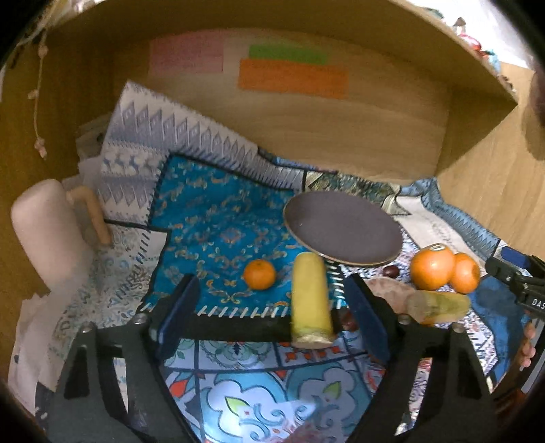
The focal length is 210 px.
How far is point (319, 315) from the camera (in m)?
0.16
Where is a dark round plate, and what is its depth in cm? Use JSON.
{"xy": [342, 230], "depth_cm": 31.2}
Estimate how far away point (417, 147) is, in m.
0.40
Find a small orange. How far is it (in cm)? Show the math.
Position in the image: (260, 274)
Edges: (251, 261), (268, 288)
Size in pixels = sqrt((268 - 251)**2 + (288 - 261)**2) = 32 px
True size ~ 3.4 cm
Depth = focal length * true size / size in pixels = 210 * 3.4 / 32 = 22.3 cm
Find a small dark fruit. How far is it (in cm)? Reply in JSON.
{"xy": [391, 271], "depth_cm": 23.3}
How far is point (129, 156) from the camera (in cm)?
19.1
